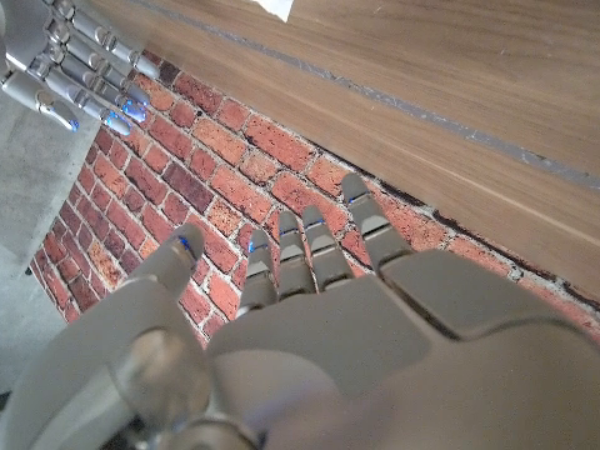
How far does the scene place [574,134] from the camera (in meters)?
0.261

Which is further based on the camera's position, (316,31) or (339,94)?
(339,94)

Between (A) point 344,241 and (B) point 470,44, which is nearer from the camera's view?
(B) point 470,44

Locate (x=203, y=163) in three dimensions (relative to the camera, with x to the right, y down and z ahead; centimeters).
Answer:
(-28.0, -16.3, 76.6)

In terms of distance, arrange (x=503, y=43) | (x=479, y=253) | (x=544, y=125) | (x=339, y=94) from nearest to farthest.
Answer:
(x=503, y=43), (x=544, y=125), (x=339, y=94), (x=479, y=253)

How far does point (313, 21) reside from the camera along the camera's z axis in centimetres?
31.8

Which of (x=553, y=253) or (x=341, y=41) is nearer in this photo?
(x=341, y=41)

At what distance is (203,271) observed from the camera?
721mm

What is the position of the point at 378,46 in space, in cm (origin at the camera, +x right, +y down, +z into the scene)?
(7.4, -16.2, 29.7)

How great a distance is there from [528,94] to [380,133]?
252 millimetres

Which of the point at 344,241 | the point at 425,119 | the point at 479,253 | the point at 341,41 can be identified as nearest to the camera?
the point at 341,41

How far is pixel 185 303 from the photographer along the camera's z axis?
734 millimetres

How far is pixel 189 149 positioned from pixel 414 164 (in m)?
0.601

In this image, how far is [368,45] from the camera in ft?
0.994

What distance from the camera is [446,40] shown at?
0.800 ft

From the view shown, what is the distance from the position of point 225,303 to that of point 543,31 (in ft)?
2.154

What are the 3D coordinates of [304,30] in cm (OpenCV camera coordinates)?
(0.2, -21.3, 34.3)

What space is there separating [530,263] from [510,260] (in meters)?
0.023

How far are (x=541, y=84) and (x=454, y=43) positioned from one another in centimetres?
6.6

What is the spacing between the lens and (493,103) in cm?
27.9

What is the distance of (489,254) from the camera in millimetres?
511

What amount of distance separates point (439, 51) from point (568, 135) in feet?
0.395

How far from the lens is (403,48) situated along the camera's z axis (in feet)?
0.915
